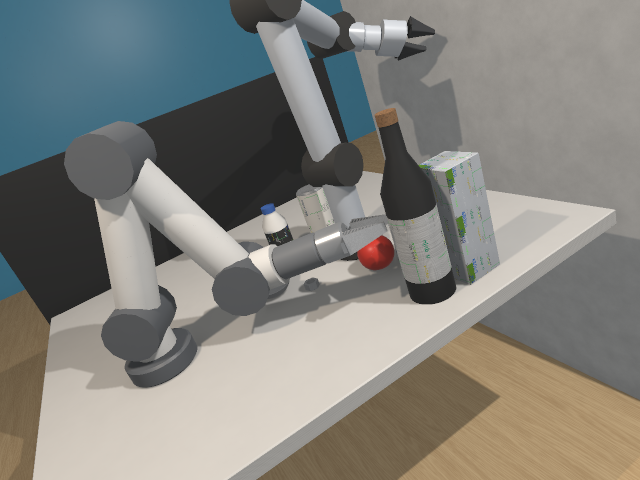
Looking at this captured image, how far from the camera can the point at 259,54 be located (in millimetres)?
4067

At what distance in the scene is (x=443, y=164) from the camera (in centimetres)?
68.3

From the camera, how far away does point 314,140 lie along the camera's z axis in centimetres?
85.6

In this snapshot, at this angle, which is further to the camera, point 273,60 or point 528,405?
point 528,405

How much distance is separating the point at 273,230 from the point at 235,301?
0.280m

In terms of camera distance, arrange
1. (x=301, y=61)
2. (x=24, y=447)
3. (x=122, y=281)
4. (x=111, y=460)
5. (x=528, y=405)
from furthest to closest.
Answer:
1. (x=24, y=447)
2. (x=528, y=405)
3. (x=301, y=61)
4. (x=122, y=281)
5. (x=111, y=460)

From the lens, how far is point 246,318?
87.0 centimetres

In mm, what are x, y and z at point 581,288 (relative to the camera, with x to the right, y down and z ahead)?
(639, 118, 1121)

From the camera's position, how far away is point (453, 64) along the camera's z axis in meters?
1.139

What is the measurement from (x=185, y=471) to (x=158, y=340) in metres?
0.227

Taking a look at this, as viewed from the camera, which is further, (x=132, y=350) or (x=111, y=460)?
(x=132, y=350)

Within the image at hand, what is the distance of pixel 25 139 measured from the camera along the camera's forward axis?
11.384 feet

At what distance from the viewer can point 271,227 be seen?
100.0 centimetres

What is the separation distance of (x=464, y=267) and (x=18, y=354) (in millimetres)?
2751

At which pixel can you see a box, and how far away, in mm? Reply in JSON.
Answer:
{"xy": [463, 213], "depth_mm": 691}

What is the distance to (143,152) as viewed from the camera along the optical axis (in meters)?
0.666

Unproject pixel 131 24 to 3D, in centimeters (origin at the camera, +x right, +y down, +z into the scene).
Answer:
(-147.6, -168.7, 359.4)

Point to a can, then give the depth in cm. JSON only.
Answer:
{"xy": [314, 207], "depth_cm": 105.3}

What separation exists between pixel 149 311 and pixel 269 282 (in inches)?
7.83
